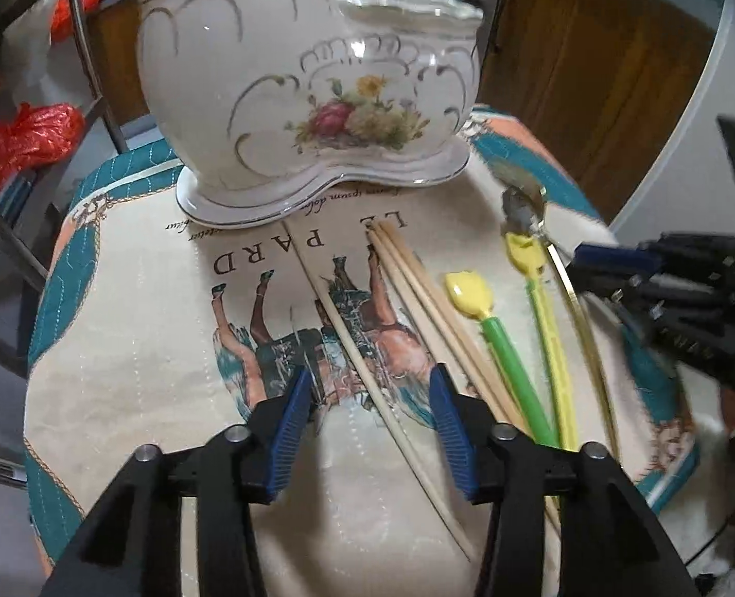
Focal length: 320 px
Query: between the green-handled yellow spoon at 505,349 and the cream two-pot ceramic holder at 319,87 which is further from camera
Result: The green-handled yellow spoon.
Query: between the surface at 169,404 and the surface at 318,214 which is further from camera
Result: The surface at 318,214.
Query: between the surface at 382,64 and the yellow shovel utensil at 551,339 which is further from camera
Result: The yellow shovel utensil at 551,339.
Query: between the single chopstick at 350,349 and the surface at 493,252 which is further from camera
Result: The surface at 493,252.
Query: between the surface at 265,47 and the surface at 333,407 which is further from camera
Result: The surface at 333,407.
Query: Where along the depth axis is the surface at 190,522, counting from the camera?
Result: 9.2 cm.
